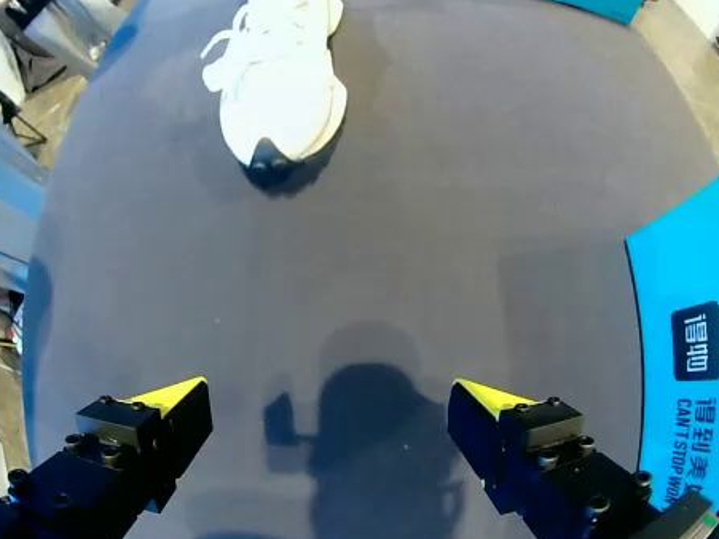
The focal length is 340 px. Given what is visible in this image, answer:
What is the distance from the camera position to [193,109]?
291 mm

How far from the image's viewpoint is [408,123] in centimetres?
27.5

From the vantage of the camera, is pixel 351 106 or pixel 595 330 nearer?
pixel 595 330

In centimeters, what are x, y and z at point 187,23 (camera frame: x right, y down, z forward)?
(-24.2, -36.1, 34.2)

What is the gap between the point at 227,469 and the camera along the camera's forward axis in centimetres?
20.7

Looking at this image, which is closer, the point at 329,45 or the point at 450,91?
the point at 450,91

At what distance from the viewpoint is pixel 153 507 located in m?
0.06

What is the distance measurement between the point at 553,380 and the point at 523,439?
18.7 centimetres

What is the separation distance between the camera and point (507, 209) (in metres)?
0.25

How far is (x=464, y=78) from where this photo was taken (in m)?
0.29

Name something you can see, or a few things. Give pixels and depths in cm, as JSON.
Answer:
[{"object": "shoe", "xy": [276, 61], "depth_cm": 20.5}]

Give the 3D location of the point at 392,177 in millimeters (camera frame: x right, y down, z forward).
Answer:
(28, -73, 262)

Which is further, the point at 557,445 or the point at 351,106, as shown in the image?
the point at 351,106

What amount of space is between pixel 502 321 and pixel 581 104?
0.880 ft

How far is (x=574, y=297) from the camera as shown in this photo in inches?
9.15

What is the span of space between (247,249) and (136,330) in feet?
0.41

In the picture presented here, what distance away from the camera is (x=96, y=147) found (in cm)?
28.9

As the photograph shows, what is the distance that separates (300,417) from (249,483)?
7.1 cm
